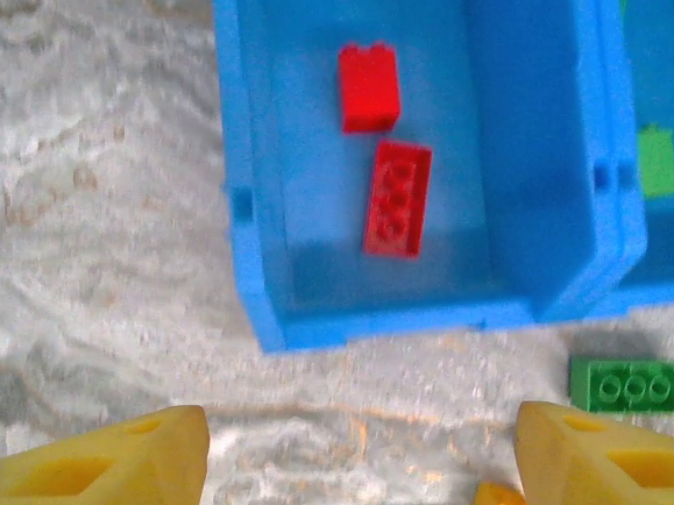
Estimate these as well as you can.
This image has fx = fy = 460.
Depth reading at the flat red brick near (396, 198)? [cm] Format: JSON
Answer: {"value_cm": 27.0}
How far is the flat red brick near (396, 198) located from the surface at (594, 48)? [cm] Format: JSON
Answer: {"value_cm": 12.4}
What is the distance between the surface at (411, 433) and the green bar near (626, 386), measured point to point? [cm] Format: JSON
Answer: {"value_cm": 13.6}
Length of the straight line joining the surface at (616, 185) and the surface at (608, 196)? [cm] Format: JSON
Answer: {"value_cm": 0.6}
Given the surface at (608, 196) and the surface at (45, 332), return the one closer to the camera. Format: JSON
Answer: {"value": "surface at (608, 196)"}
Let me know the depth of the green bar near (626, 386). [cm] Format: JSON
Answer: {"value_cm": 27.2}
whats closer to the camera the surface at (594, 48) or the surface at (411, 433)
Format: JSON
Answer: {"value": "surface at (594, 48)"}
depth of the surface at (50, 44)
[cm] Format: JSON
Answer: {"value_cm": 28.1}
